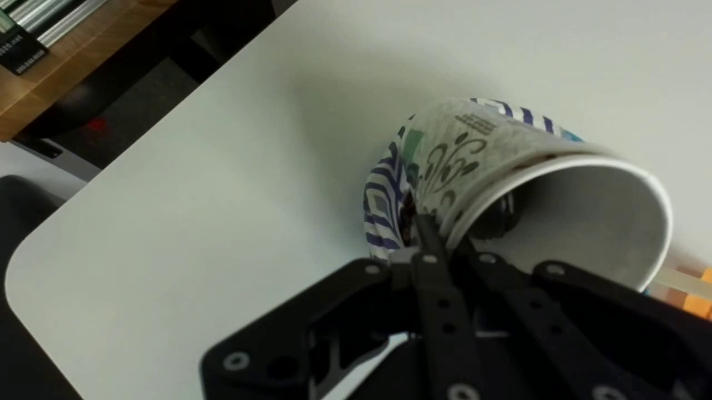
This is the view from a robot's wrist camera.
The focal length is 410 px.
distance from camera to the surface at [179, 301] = 32 cm
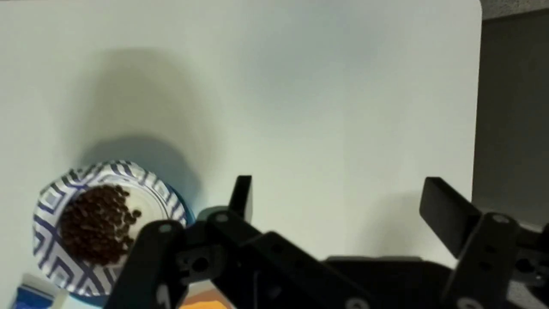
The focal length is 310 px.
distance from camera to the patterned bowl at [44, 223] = 32 cm
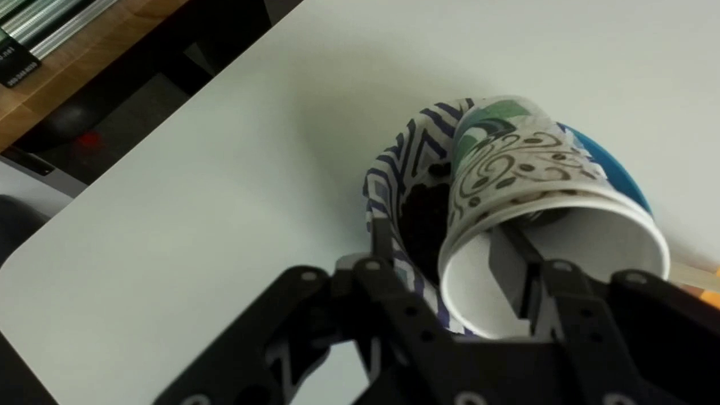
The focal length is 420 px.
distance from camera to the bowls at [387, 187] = 24 cm
